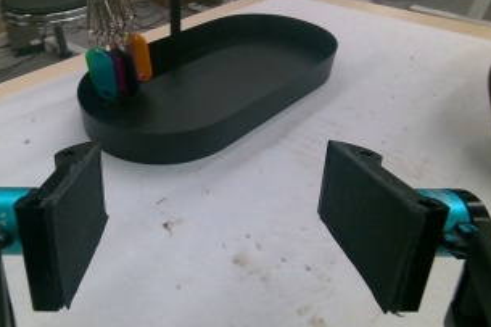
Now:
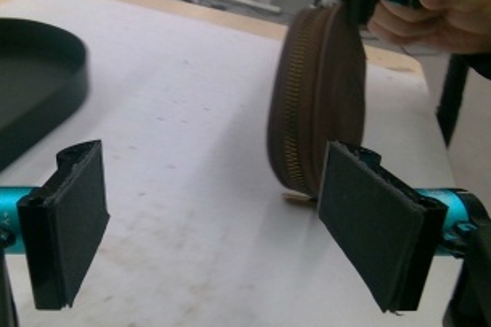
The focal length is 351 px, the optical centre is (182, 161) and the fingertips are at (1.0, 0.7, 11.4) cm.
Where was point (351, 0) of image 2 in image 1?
out of view
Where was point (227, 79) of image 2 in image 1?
[454, 74]
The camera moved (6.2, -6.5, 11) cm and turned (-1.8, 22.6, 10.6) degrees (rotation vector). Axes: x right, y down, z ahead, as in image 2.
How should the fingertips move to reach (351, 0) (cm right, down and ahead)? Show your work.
Same point in image 1: out of view, so can't triangulate
Depth by eye ≈ 18.8 cm
Right of the camera ≈ 9.2 cm
Down from the camera ≈ -8.7 cm
From the fingertips = (right, down, depth) - fingertips = (9.2, -8.7, 18.8) - (1.0, 0.7, 11.4) = (8.2, -9.4, 7.4) cm
Is that point where the fingertips would close? no
